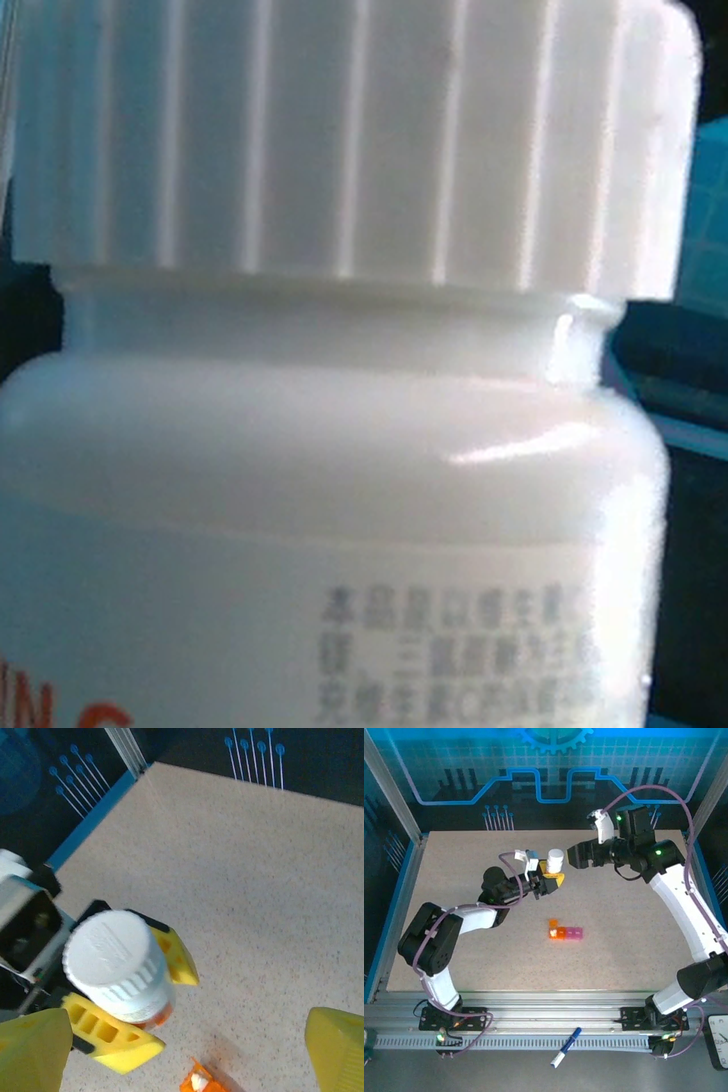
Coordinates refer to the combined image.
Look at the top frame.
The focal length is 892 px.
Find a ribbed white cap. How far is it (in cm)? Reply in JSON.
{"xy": [354, 102], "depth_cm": 4.0}
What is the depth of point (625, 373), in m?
0.633
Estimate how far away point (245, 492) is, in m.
0.041
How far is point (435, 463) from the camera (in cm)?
4.2
